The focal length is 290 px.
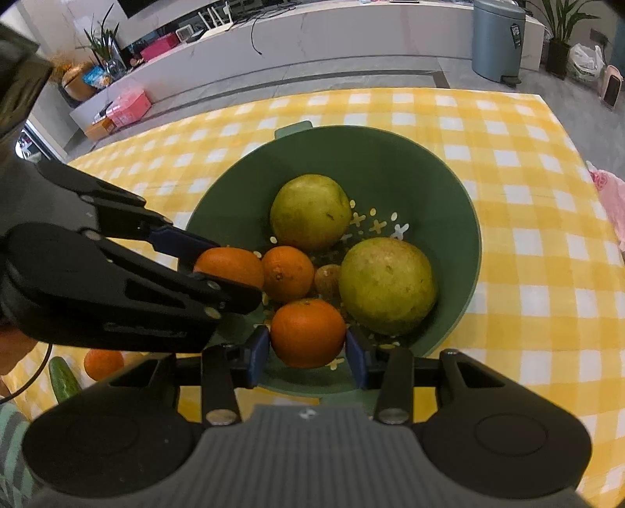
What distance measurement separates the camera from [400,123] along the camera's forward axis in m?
0.312

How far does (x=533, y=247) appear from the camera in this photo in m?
0.202

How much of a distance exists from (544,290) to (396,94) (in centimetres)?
31.4

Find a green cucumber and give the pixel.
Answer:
(63, 379)

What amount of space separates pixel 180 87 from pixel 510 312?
204.1 centimetres

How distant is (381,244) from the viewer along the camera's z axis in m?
0.180

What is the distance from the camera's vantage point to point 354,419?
0.056 m

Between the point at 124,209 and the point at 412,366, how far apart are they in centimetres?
15.6

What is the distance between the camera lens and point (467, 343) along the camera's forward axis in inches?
7.35

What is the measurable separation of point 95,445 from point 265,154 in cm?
22.3

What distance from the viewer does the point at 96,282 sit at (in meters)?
0.075

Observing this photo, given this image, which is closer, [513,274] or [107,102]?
[513,274]

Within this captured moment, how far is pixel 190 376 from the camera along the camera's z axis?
89 mm

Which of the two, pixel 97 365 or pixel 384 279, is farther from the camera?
pixel 97 365

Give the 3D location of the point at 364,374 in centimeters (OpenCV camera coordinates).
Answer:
(1.9, 3.7, 9.2)

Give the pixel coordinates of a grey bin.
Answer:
[498,39]

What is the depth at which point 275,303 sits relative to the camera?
8.93 inches

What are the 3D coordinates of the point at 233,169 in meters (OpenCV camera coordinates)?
(-0.059, -0.074, 0.217)

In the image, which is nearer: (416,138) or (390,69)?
(416,138)
